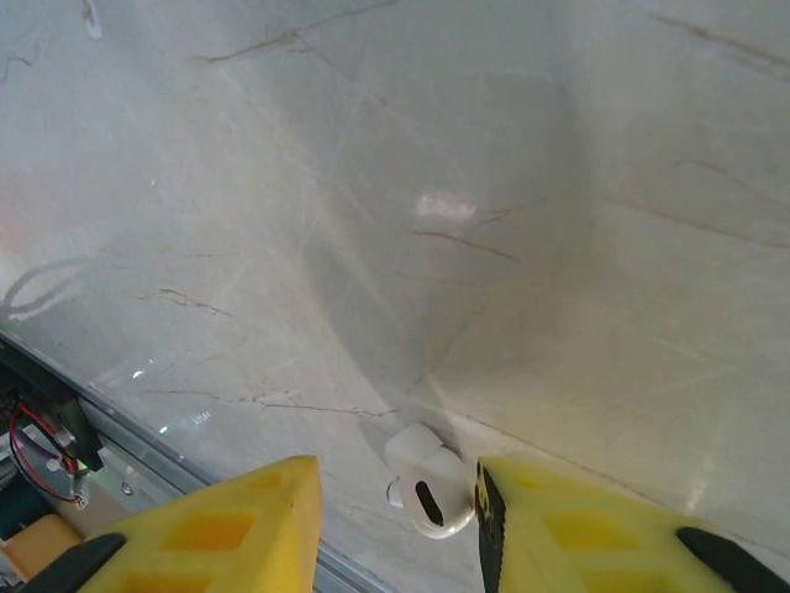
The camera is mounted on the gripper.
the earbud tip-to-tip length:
2 cm
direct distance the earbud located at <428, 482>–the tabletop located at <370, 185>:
6 cm
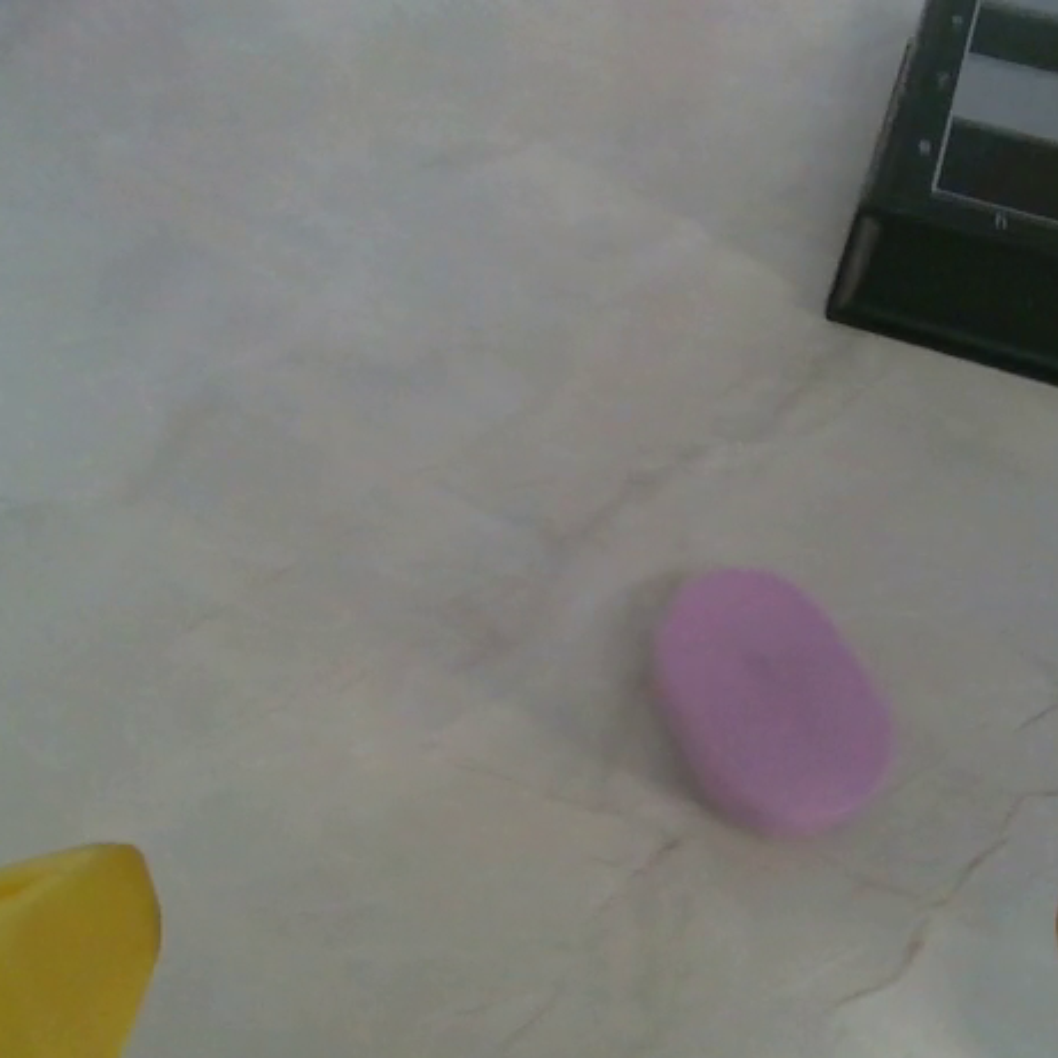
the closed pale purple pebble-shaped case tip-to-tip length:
7 cm
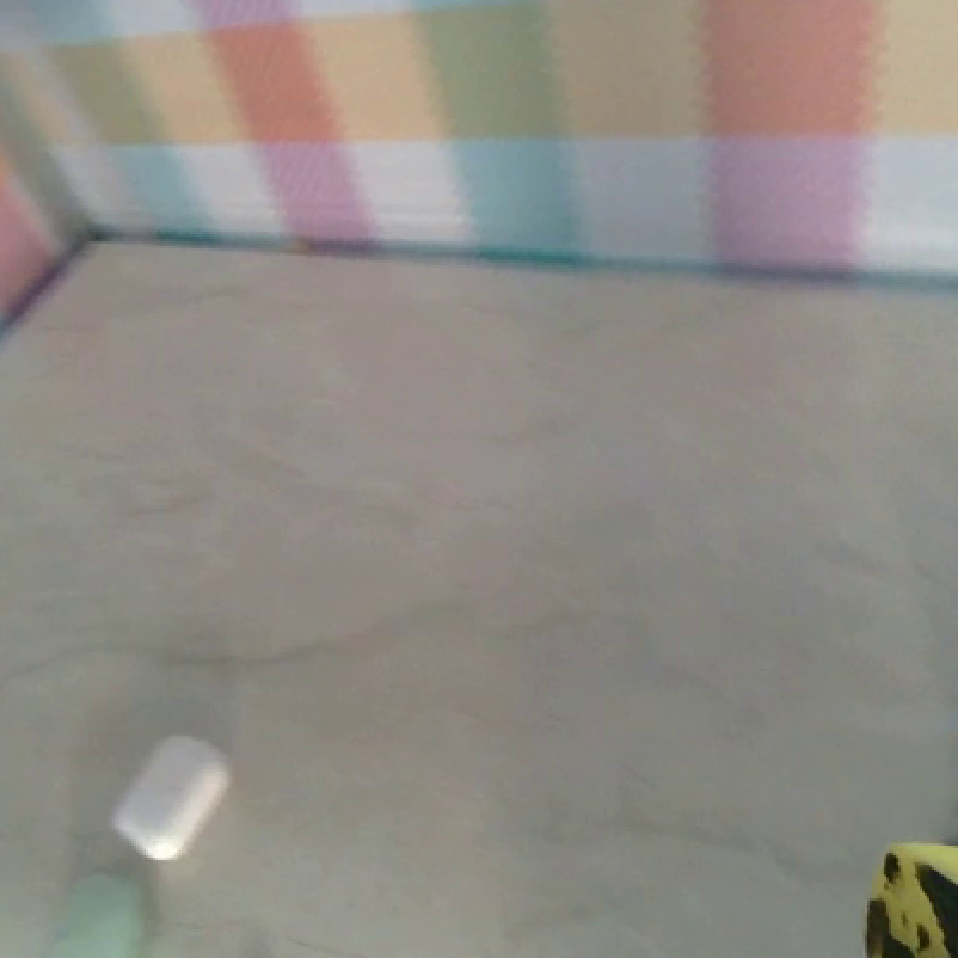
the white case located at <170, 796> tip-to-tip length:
6 cm
